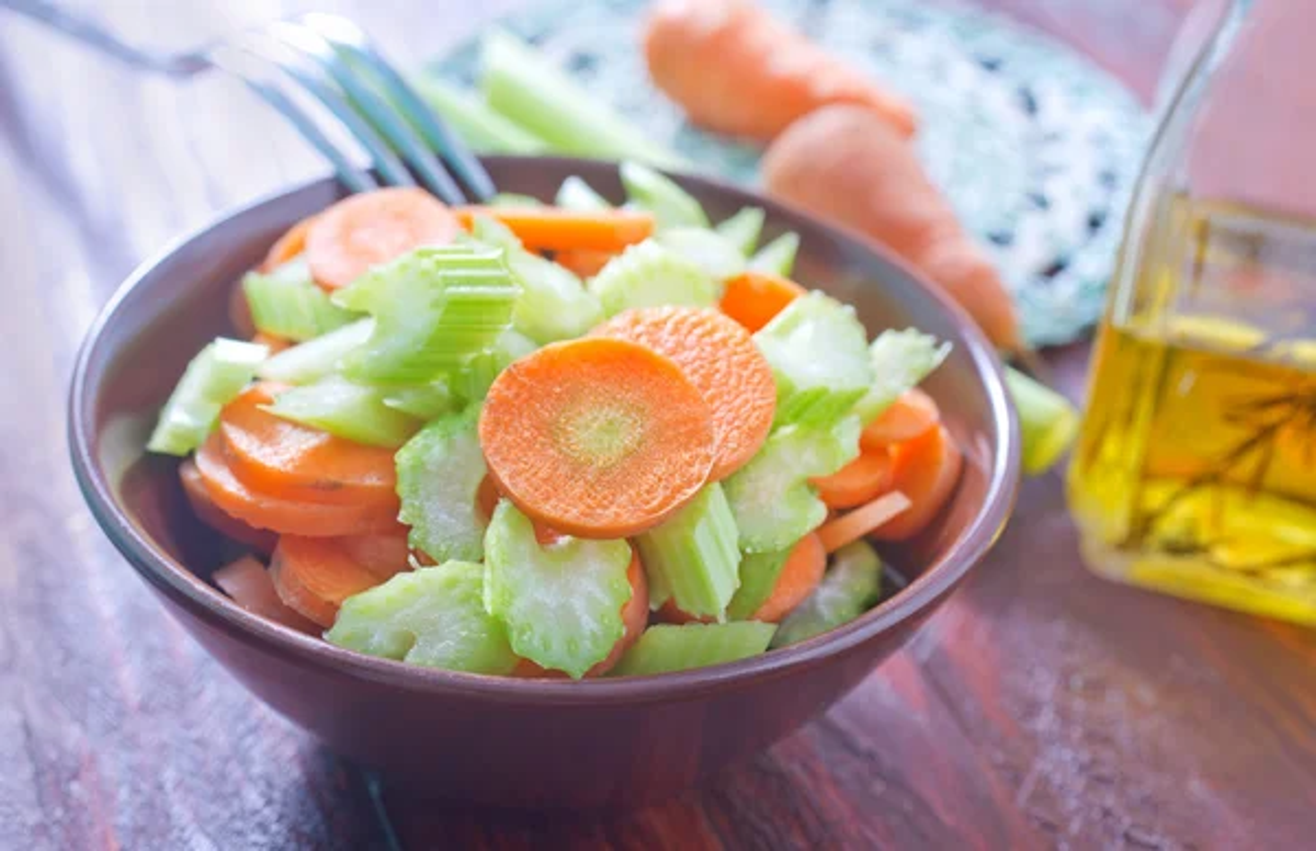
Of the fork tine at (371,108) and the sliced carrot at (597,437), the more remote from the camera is the fork tine.
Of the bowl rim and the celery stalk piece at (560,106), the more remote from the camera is the celery stalk piece.
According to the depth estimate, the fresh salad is 12 inches from the camera.
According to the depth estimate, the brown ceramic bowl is 11 inches from the camera.
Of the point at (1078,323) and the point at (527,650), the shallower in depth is the point at (527,650).
